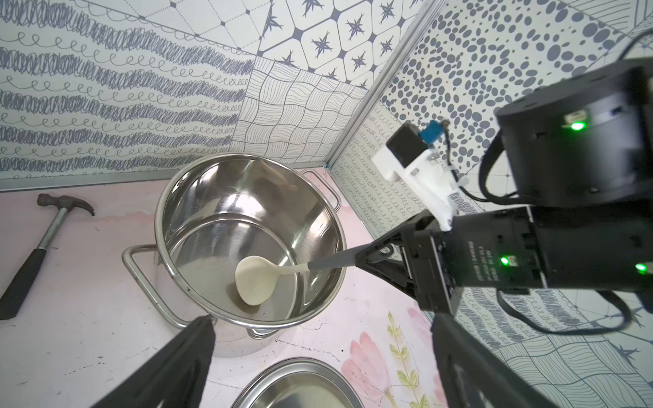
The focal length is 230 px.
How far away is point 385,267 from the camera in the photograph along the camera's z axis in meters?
0.242

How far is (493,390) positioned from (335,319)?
45.0 cm

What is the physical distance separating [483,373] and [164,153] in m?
0.568

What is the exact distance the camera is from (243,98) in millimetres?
481

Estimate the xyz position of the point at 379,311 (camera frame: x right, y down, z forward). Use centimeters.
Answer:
(13.5, 25.1, 54.3)

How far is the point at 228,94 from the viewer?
1.496 ft

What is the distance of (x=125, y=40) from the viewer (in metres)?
0.315

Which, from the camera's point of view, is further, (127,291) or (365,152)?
(365,152)

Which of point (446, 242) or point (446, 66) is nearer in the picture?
point (446, 242)

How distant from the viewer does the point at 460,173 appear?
22.84 inches

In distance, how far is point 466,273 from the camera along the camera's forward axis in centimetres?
18.0

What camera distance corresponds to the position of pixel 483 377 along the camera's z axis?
0.067 meters

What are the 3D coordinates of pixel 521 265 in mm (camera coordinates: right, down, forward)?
(137, 43, 156)

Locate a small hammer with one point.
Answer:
[46, 240]

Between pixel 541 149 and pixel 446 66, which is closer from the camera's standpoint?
pixel 541 149

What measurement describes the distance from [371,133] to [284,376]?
64.6cm

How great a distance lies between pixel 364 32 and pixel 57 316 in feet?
2.313

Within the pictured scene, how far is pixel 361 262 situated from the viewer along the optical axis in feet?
0.850
